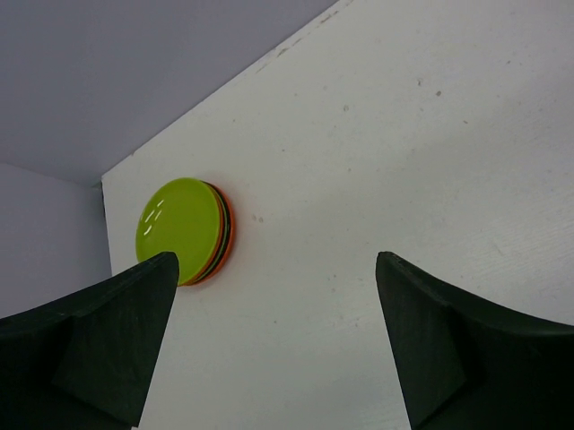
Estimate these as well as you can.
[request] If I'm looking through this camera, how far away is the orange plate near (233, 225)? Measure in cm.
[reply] approximately 47.3 cm
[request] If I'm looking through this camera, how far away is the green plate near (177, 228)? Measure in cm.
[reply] approximately 49.7 cm
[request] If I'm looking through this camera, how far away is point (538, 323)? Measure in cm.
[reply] approximately 7.2 cm
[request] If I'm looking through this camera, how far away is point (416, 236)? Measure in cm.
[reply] approximately 36.5 cm
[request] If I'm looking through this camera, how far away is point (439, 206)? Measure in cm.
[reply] approximately 35.9 cm
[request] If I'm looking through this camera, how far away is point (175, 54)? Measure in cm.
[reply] approximately 48.2 cm
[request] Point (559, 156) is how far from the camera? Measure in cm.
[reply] approximately 31.7 cm
